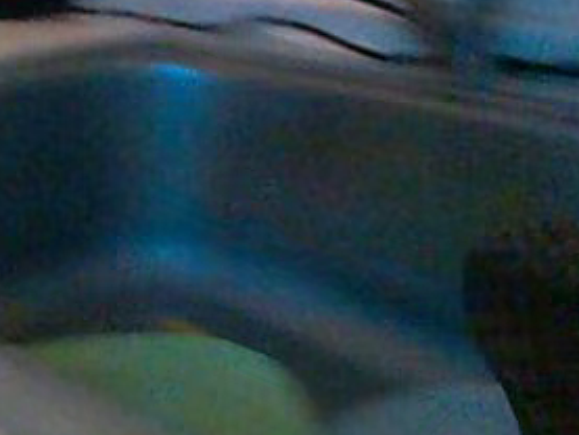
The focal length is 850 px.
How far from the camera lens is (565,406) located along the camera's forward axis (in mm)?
89

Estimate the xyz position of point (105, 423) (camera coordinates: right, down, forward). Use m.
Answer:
(-0.042, 0.047, 0.189)

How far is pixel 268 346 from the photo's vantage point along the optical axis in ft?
1.838

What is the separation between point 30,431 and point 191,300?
1.386 ft

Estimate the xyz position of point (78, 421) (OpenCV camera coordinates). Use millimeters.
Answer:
(-48, 47, 189)

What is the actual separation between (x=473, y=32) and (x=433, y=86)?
1.60 inches

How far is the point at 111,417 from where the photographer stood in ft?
0.631

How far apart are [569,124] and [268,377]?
22.6 cm

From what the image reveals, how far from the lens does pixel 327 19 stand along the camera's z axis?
63.8 cm

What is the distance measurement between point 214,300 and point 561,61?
0.279 metres

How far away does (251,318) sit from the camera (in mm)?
590

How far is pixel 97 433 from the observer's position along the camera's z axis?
185 mm

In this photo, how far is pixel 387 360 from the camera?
0.549 metres

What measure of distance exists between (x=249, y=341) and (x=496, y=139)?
20.2 centimetres

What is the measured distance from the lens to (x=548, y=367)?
0.092 m

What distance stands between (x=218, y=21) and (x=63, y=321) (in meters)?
0.287

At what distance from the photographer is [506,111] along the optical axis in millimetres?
508

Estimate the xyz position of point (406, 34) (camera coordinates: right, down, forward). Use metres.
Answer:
(0.080, -0.127, 0.599)
